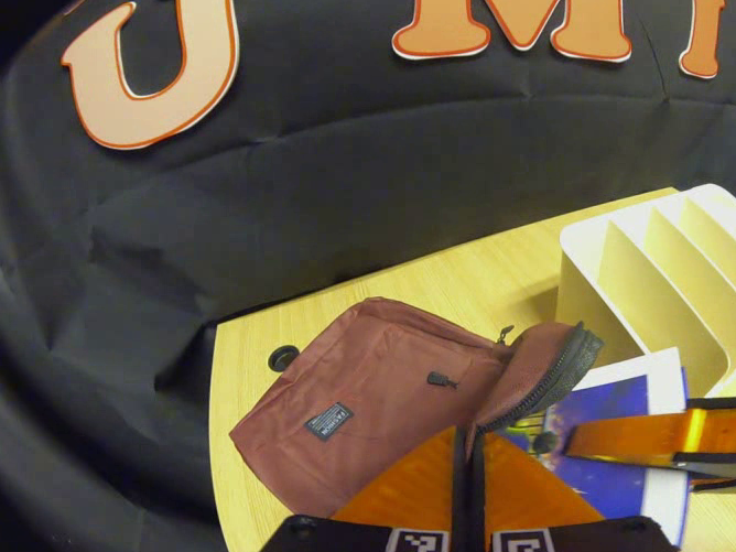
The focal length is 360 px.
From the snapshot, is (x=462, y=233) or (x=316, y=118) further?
(x=462, y=233)

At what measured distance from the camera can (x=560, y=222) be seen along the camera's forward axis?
621 millimetres

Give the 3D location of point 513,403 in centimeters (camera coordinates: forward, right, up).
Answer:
(13.4, 6.1, -6.4)

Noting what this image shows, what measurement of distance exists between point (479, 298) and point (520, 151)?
27.5 cm

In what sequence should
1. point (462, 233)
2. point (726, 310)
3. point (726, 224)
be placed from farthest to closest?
point (462, 233) → point (726, 224) → point (726, 310)

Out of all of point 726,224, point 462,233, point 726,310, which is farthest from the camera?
point 462,233

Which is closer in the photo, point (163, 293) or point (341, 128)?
point (341, 128)

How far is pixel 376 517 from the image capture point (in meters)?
0.076

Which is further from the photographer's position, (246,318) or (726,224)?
(246,318)

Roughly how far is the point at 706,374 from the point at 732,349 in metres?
0.075

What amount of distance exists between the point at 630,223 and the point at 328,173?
0.410 metres

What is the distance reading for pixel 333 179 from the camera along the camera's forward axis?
46.2cm

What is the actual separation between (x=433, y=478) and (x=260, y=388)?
47.3 centimetres

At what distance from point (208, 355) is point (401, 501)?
23.70 inches

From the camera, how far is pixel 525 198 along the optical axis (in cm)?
55.6

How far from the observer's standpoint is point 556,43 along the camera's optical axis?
0.330 m

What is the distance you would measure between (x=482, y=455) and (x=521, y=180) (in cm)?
53.1

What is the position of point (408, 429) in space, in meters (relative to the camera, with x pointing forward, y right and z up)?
(0.333, 0.035, -0.180)

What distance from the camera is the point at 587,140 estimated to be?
0.469m

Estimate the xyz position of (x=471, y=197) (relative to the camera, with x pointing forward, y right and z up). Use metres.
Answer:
(0.534, 0.160, 0.144)

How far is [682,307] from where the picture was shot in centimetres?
25.5

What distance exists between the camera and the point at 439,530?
67mm

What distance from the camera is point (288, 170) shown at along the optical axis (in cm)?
43.6
